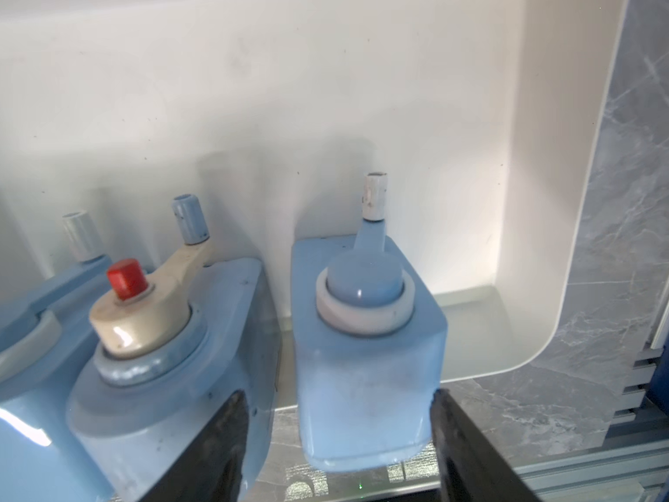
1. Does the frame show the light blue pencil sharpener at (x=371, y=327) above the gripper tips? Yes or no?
Yes
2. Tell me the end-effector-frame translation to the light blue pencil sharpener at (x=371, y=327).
Right 0.009m; up 0.022m; forward 0.010m
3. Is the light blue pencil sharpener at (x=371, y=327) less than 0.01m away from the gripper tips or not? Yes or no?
No
